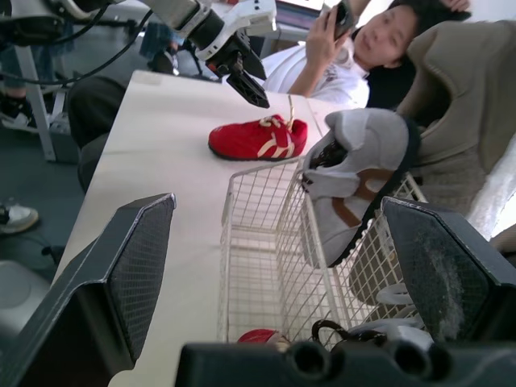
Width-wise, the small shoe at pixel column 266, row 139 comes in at 65 millimetres.
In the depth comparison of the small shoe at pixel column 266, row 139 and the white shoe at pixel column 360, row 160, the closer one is the white shoe.
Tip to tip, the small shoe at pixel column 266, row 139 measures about 166 millimetres.
